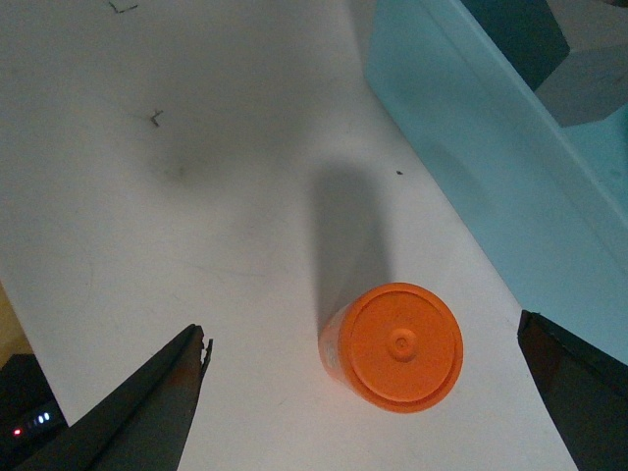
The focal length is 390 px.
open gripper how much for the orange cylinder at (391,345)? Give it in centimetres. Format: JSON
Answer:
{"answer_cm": 4.7}
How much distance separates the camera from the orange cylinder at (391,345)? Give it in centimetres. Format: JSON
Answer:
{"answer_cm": 13.7}
